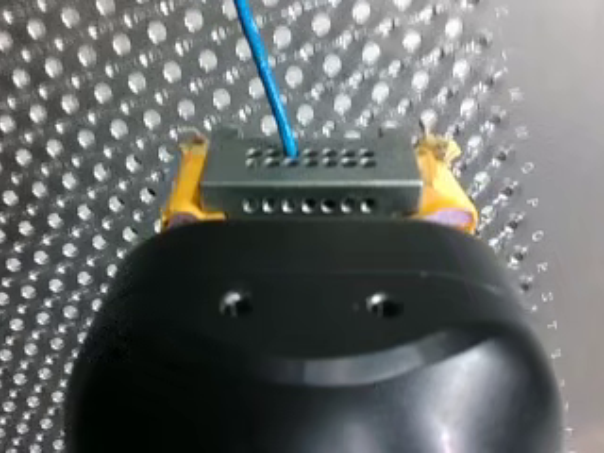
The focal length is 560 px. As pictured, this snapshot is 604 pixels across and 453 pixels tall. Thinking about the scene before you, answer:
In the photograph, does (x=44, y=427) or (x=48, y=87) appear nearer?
(x=48, y=87)

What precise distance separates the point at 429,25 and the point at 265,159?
18.5 centimetres

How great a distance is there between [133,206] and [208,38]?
105 mm

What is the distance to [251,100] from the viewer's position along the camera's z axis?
296 millimetres

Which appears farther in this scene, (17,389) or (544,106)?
(17,389)

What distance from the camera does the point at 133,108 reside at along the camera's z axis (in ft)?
0.998

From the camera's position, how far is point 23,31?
0.291m

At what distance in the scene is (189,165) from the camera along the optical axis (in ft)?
0.433

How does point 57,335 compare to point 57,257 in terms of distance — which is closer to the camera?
point 57,257

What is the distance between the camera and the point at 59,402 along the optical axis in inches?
15.36

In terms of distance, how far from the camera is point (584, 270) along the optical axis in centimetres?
32.1

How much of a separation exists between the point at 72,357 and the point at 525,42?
33.0cm

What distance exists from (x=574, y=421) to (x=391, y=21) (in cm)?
27.2

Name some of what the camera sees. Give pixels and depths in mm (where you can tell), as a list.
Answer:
- cable [268, 76]
- grey connector [306, 174]: 122 mm

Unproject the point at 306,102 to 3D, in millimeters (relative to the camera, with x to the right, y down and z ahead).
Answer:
(2, -64, 295)

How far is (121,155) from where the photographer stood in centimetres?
31.4

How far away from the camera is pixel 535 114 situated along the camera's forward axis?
28.9 cm

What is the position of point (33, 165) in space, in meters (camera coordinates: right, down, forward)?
(-0.153, -0.035, 0.320)
